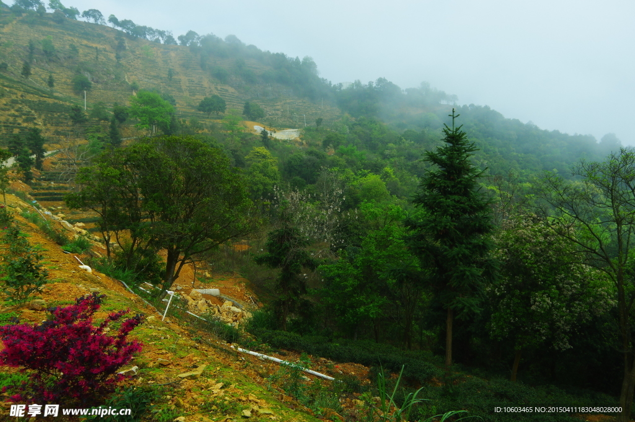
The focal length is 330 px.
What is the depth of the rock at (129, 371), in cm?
365.4
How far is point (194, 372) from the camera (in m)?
3.969
